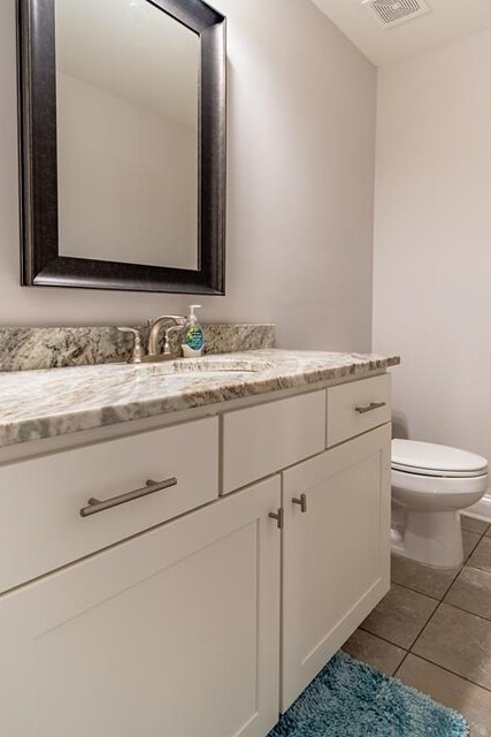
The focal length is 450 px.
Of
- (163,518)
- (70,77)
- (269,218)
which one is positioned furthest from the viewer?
(269,218)

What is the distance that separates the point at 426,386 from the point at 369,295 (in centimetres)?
58

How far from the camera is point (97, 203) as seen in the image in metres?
1.21

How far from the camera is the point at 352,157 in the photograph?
2214 millimetres

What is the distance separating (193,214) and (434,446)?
4.55 ft

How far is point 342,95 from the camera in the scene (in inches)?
82.5

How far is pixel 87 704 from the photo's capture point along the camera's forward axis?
70 centimetres

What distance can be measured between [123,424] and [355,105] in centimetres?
221

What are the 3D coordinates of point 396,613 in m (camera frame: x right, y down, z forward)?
(0.51, 0.81, 1.54)

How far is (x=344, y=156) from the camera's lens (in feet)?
7.07

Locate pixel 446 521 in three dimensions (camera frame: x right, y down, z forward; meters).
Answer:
(0.82, 0.61, 1.80)

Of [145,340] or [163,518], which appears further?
[145,340]

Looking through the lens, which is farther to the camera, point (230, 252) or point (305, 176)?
point (305, 176)

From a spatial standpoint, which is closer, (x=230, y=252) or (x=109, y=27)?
(x=109, y=27)

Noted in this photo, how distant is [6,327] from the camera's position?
3.54 feet

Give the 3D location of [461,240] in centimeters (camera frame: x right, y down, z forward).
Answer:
(110, -65, 214)

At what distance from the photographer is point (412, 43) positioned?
2.09 m

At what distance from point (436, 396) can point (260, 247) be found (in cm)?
126

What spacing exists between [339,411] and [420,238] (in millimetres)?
1526

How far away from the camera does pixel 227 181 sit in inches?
62.1

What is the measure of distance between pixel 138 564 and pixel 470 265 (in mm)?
2056

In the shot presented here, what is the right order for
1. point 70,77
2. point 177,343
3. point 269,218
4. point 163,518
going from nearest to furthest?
point 163,518 < point 70,77 < point 177,343 < point 269,218

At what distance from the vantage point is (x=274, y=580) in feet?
3.30
